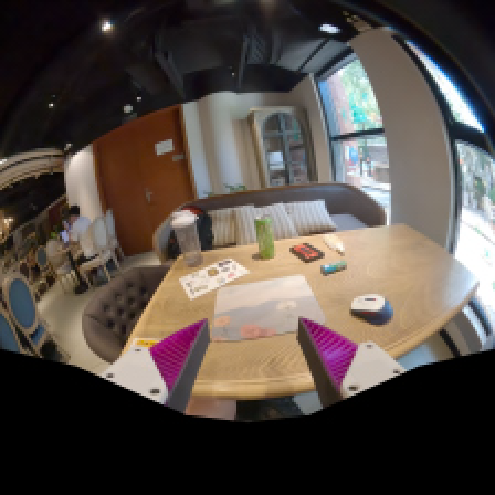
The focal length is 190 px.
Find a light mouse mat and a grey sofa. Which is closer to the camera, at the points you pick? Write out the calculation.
Light mouse mat: pixel (261, 310), depth: about 45.8 cm
Grey sofa: pixel (266, 197), depth: about 170.1 cm
Comparison: 45.8 < 170.1
Closer: light mouse mat
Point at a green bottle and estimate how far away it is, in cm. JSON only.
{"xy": [266, 237], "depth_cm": 67.1}
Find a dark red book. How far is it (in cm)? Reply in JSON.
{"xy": [308, 253], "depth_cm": 65.9}
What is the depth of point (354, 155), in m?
1.871
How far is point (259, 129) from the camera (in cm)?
240.4
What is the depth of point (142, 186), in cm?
284.9
